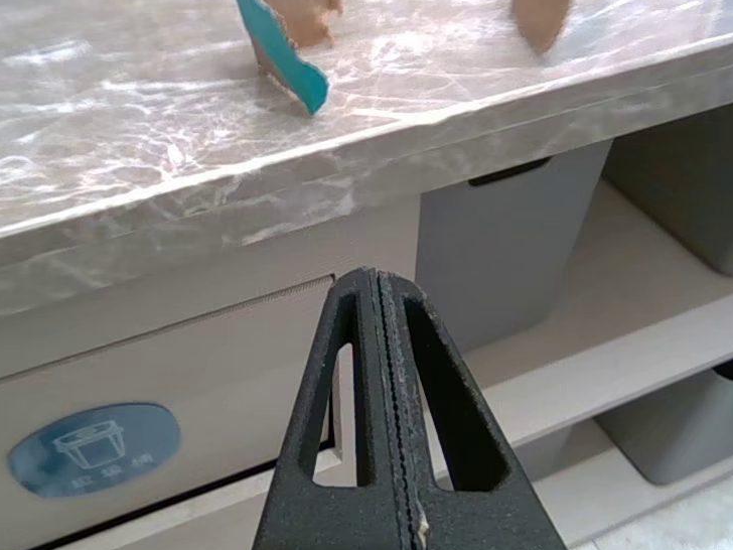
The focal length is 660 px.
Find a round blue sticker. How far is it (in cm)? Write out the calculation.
Location: (110, 443)
Opposite edges: (14, 476), (177, 422)
Apparent span = sqrt((177 - 14)^2 + (476 - 422)^2) = 172 px
Real span ≈ 10.3 cm
Distance = focal length * real span / apparent span = 660 * 10.3 / 172 = 39.5 cm
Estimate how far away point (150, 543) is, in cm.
50.0
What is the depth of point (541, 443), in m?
0.93
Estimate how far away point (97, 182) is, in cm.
25.7
